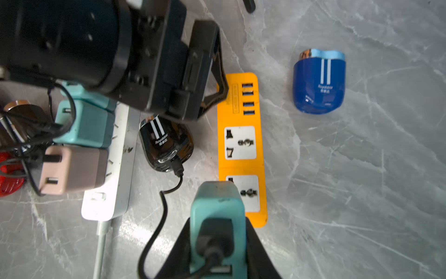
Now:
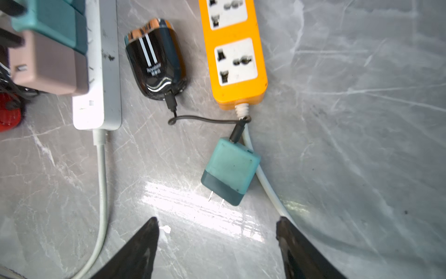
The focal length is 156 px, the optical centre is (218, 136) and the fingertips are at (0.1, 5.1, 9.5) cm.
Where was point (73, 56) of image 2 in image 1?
[98, 156]
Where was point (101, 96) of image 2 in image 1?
[115, 190]
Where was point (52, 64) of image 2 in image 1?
[80, 173]
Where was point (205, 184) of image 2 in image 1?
out of view
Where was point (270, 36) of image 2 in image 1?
[272, 159]
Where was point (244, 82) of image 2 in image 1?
[248, 213]
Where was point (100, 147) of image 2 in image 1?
[102, 236]
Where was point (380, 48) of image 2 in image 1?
[358, 191]
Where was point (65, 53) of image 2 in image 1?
[93, 158]
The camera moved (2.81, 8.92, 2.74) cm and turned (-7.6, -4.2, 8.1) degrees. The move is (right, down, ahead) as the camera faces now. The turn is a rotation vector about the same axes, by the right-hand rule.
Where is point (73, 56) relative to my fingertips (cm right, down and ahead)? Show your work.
Same point in image 1: (98, 156)
Lens distortion: small, but non-square pixels can throw off triangulation
Depth by eye ≈ 15.7 cm
Right of the camera ≈ -14.5 cm
Down from the camera ≈ -7.5 cm
Offset = (right, down, depth) - fingertips = (-14.5, -7.5, 15.7) - (0.1, 5.1, 9.5) = (-14.6, -12.6, 6.2) cm
Between the fingers? no
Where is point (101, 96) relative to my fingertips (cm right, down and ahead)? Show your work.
Same point in image 1: (115, 190)
Lens distortion: small, but non-square pixels can throw off triangulation
Depth by eye ≈ 16.8 cm
Right of the camera ≈ -12.5 cm
Down from the camera ≈ -4.0 cm
Offset = (right, down, depth) - fingertips = (-12.5, -4.0, 16.8) - (0.1, 5.1, 9.5) = (-12.6, -9.1, 7.3) cm
Between the fingers? no
